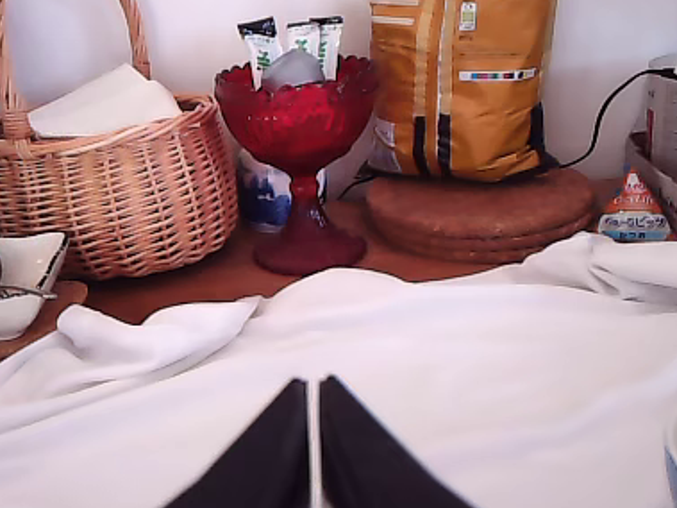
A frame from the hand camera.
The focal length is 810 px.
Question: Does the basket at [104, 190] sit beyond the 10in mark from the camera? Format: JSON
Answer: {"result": true}

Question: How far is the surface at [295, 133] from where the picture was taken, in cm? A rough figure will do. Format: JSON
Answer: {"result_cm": 68}

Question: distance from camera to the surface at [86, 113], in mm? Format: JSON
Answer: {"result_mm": 692}

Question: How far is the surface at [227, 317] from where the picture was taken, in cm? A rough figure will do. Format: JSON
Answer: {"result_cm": 56}

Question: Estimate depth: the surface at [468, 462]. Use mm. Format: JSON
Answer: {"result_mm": 405}

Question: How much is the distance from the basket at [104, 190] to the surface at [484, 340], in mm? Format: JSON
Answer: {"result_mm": 335}

